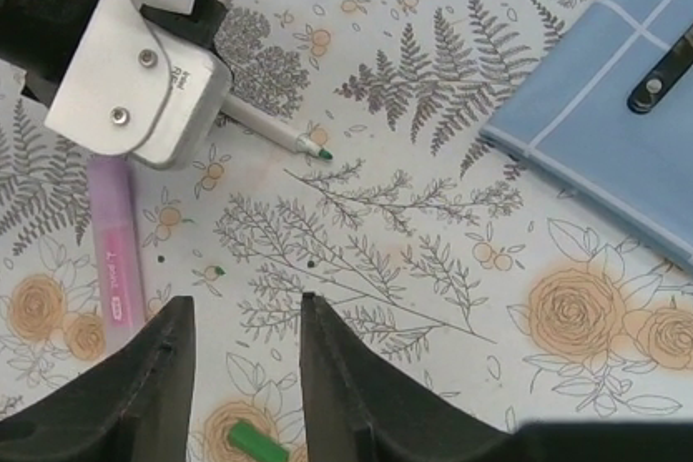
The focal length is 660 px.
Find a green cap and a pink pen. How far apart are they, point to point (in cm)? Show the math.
Green cap: at (253, 446), depth ≈ 31.8 cm
Pink pen: at (112, 261), depth ≈ 35.4 cm
Difference in the image plane ≈ 11.7 cm
Depth difference = 35.4 - 31.8 = 3.6 cm
Total distance = √(difference in the image plane² + depth difference²) = √(11.7² + 3.6²) = 12.2 cm
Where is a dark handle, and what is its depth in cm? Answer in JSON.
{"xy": [685, 60], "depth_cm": 29.4}
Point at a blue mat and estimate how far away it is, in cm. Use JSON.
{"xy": [652, 157], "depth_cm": 29.4}
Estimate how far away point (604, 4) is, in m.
0.314
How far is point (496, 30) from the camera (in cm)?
33.7
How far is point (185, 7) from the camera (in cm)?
19.4
